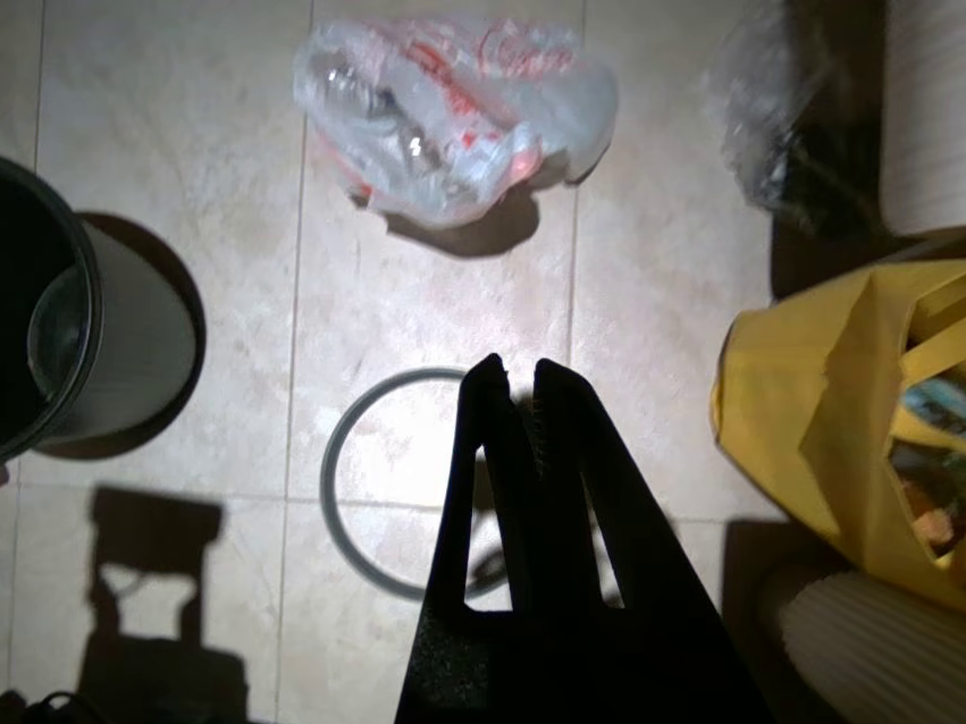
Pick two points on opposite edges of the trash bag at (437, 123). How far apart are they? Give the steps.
Real span ~ 31.9 cm
Edge pixels: (312, 123), (613, 123)
Span in pixels = 613 - 312 = 301 px
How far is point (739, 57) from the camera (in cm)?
78.2
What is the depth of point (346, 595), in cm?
80.4
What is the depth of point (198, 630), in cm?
81.1
